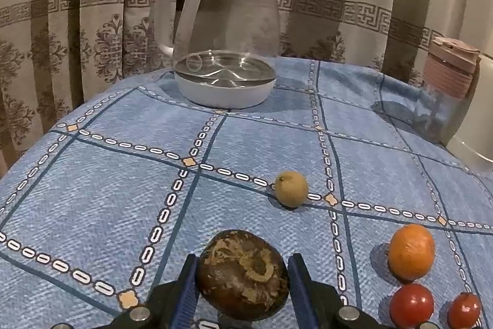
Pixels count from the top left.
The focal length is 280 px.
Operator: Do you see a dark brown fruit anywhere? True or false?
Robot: true
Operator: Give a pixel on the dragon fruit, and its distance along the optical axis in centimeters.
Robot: The camera can't see the dragon fruit from here.
